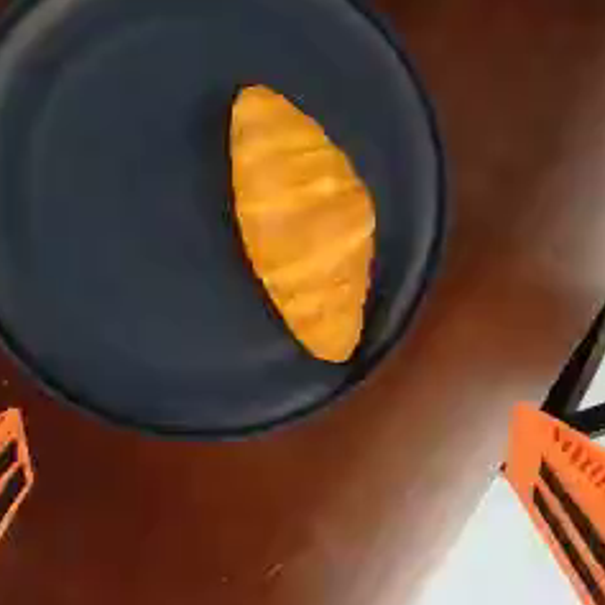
Suppose a gap were cut just big enough for the orange-brown croissant @ x=305, y=220 to drop through. Could the dark round plate @ x=82, y=361 be dropped through it?
A: no
B: yes
Answer: A
Which direction of camera yaw, left or right, would bring the dark round plate @ x=82, y=361 closer to the middle of the image?
A: left
B: right
Answer: A
Of two statements, 'the dark round plate @ x=82, y=361 is left of the centre' and 'the dark round plate @ x=82, y=361 is right of the centre', which is false, the first or the second?
A: the second
B: the first
Answer: A
Would a photo of the dark round plate @ x=82, y=361 taken from the same distance as one of the orange-brown croissant @ x=305, y=220 show it smaller?
A: no
B: yes
Answer: A
